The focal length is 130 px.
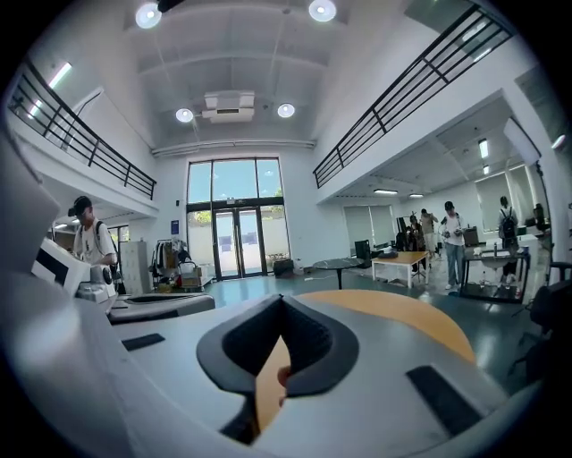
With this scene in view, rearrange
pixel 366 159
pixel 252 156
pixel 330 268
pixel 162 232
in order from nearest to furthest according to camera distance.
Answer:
1. pixel 330 268
2. pixel 366 159
3. pixel 162 232
4. pixel 252 156

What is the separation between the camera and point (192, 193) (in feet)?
13.478

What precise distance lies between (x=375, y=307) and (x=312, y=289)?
8.140 ft

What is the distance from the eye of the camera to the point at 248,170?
458.4 centimetres

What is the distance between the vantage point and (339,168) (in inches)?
134.02

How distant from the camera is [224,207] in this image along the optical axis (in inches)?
169.04

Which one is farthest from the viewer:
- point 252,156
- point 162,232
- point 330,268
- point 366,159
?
point 252,156

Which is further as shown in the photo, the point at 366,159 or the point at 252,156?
the point at 252,156

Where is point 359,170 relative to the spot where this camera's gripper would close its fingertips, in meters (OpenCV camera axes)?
(1.639, -1.327, 2.408)

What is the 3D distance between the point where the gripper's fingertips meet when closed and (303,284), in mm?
3348

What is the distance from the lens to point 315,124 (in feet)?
12.980

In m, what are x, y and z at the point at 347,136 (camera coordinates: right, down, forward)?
(1.578, -2.304, 2.747)

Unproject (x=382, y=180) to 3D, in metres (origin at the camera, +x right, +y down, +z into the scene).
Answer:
(2.806, -1.418, 3.203)

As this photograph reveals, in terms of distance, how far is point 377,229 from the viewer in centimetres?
511.7

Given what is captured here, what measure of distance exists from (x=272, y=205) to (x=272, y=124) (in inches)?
121.87

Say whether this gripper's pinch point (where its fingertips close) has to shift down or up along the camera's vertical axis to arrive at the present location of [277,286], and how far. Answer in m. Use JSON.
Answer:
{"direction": "down", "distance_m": 1.356}

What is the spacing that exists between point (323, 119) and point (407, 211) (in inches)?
224.95

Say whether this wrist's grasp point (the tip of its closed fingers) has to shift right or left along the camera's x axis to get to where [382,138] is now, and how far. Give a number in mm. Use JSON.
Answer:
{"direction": "right", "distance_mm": 1765}

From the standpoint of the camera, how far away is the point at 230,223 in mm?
4331

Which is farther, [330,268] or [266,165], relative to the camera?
[266,165]

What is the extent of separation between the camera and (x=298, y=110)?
149.05 inches

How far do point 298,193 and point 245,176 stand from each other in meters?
1.969

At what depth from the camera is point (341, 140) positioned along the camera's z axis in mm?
2968

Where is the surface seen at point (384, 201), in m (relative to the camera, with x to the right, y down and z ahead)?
(4.692, -1.320, 5.313)

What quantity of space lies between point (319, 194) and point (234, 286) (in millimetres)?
3855

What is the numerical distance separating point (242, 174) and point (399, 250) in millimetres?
6997

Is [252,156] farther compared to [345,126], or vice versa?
[252,156]
